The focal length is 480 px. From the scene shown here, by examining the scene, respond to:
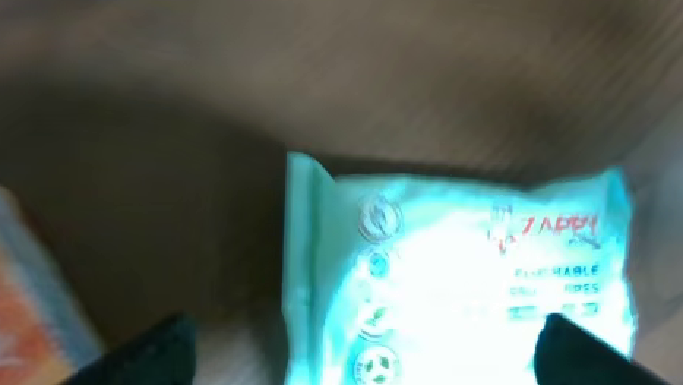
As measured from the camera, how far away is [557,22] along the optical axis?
0.199m

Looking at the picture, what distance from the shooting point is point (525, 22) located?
194mm

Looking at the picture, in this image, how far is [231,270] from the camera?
0.493 ft

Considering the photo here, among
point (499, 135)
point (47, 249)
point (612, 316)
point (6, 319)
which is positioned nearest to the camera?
point (6, 319)

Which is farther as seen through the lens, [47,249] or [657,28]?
[657,28]

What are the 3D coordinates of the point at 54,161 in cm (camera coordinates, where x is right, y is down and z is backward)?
(-8.4, -0.9, -14.2)

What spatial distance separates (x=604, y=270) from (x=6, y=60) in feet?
0.659

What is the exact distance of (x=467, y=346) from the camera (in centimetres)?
14.5

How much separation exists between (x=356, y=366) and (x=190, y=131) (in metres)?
0.088

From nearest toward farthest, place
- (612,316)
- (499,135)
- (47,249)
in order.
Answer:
(47,249) → (612,316) → (499,135)

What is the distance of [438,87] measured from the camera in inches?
7.03

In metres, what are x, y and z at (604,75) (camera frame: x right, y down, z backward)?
(0.116, -0.051, -0.201)

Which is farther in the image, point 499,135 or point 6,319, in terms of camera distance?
point 499,135

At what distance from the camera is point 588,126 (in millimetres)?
195

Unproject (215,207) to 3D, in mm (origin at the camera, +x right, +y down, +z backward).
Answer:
(-39, 4, -152)

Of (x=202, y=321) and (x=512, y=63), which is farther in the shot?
(x=512, y=63)

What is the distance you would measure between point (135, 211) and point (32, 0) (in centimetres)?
7.3

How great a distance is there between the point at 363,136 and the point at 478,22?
7.2cm

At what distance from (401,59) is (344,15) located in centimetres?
2.7

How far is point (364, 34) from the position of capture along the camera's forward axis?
0.174 meters

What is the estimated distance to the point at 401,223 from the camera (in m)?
0.139

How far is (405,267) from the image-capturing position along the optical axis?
0.456ft

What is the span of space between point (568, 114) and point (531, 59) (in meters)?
0.028
